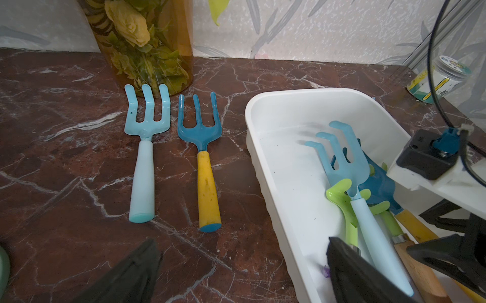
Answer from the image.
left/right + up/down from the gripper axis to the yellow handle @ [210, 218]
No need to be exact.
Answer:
4 cm left; 6 cm down
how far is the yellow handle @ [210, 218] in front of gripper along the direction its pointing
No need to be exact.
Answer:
8 cm
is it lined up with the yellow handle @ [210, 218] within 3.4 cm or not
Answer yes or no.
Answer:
no
